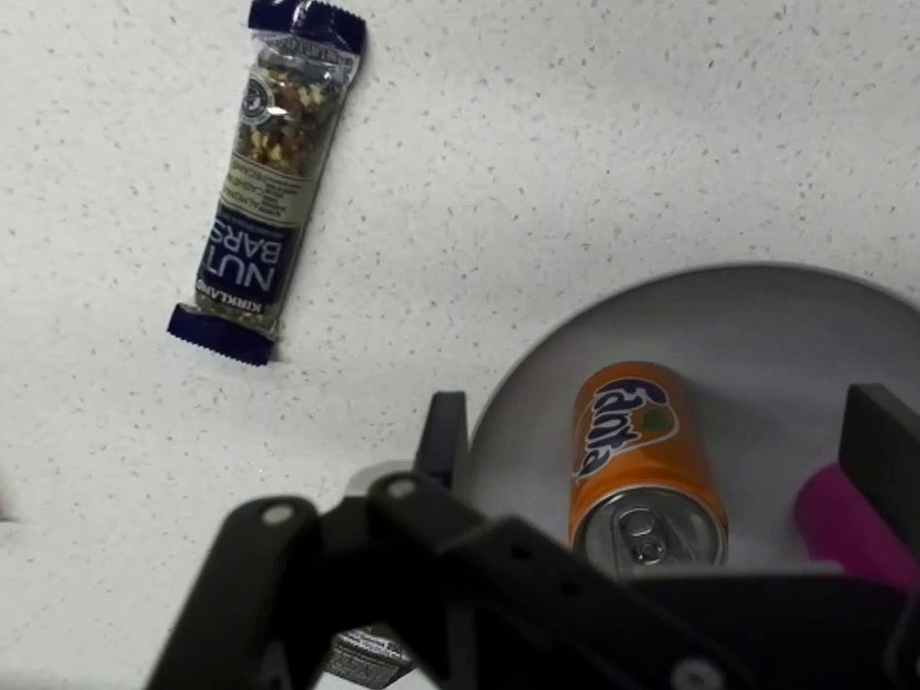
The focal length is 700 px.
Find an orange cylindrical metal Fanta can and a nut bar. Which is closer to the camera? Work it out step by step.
Orange cylindrical metal Fanta can: at (647, 516), depth ≈ 24.5 cm
Nut bar: at (307, 34), depth ≈ 28.0 cm
Depths: 24.5 < 28.0
Closer to the camera: orange cylindrical metal Fanta can
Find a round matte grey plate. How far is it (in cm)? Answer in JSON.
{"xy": [770, 332], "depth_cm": 32.1}
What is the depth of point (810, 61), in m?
0.278
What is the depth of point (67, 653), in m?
0.431
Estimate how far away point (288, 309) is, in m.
0.333
